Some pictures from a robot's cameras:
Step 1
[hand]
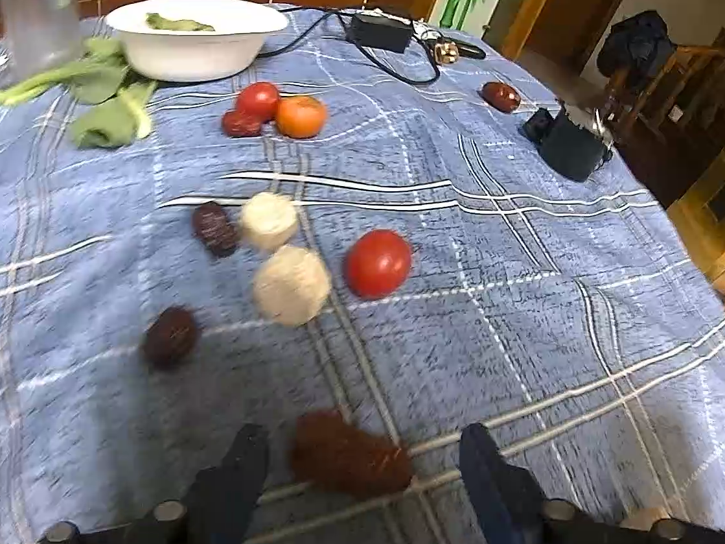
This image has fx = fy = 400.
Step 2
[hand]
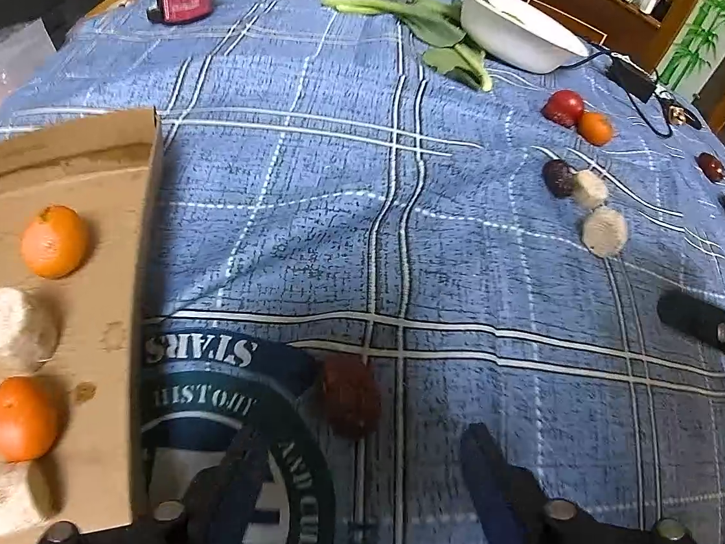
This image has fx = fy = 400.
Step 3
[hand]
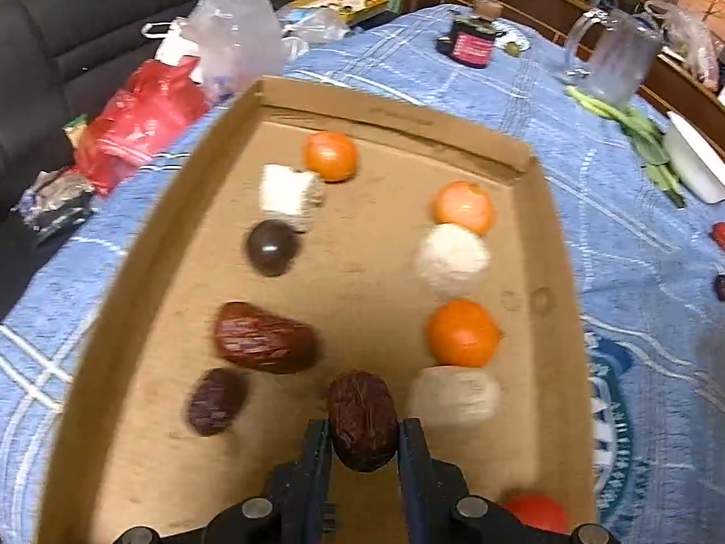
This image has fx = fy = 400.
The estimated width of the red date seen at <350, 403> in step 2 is 2.4 cm.
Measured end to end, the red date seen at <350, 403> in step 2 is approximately 3.3 cm.
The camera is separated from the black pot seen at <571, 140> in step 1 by 29.0 cm.
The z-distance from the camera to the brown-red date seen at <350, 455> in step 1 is 13.6 cm.
